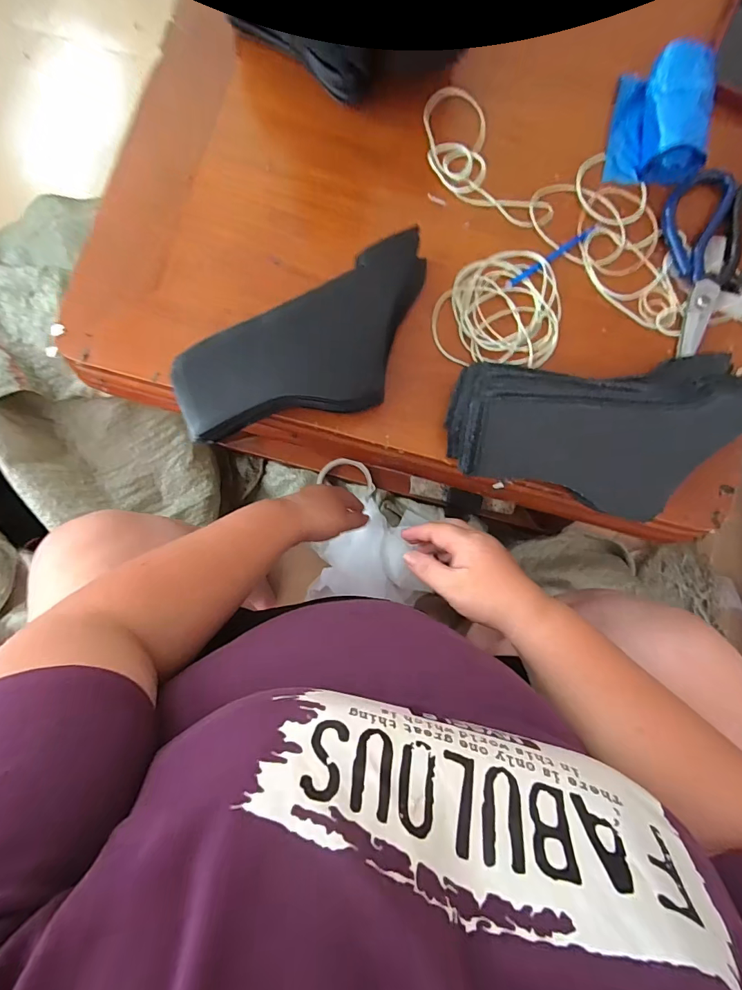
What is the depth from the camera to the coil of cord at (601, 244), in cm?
38.6
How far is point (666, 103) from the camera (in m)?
0.35
